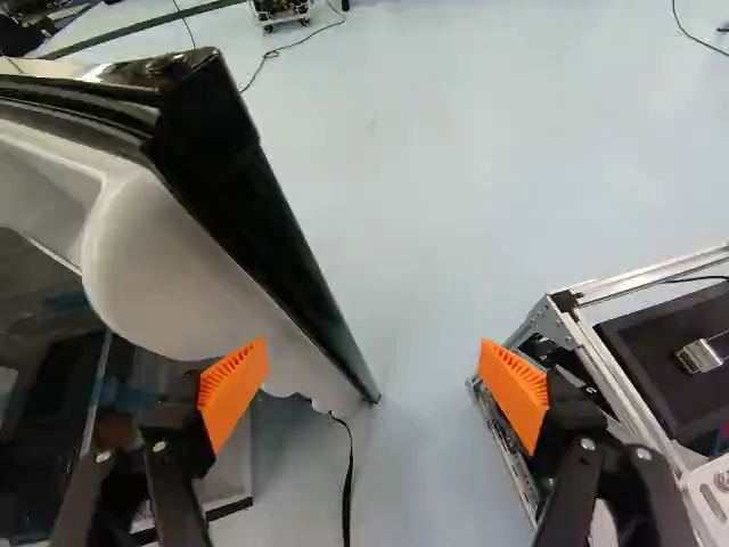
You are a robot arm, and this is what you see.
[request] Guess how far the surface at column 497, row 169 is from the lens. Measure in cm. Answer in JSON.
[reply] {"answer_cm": 123.9}
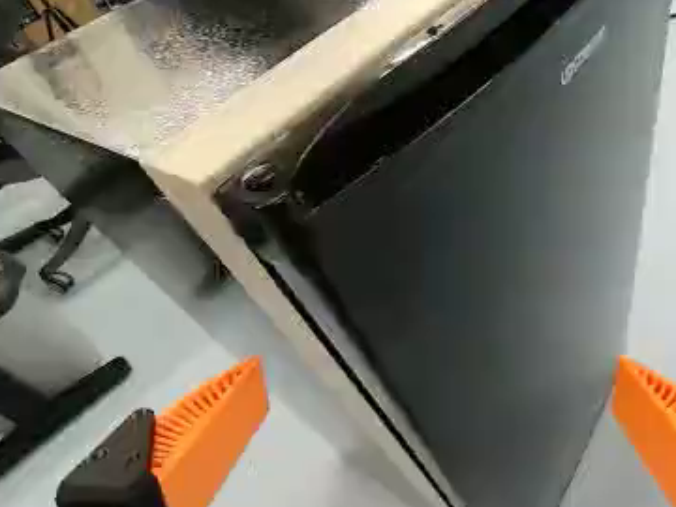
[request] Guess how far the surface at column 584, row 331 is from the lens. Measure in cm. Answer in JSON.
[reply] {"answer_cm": 47.0}
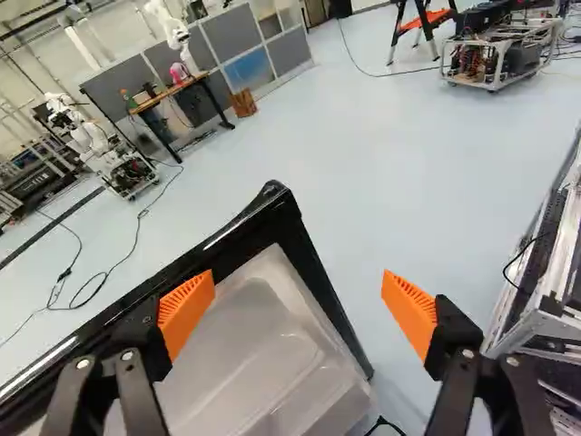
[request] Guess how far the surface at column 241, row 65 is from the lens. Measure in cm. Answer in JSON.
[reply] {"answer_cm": 330.1}
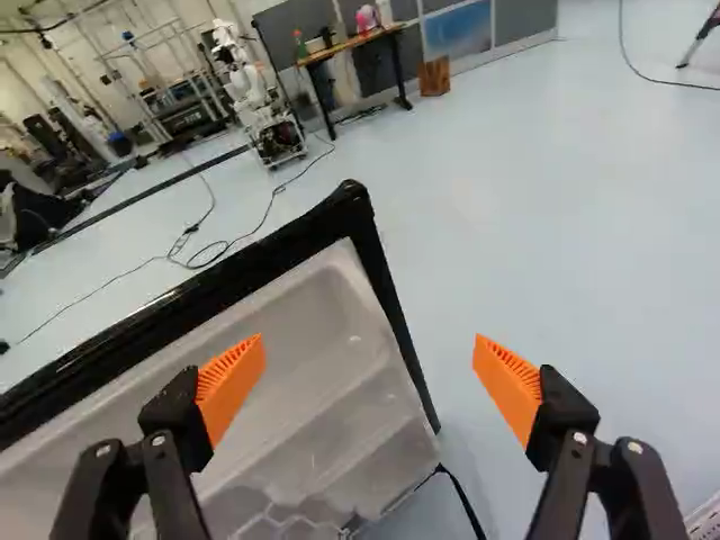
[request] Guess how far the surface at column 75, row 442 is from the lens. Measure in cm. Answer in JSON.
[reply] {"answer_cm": 21.2}
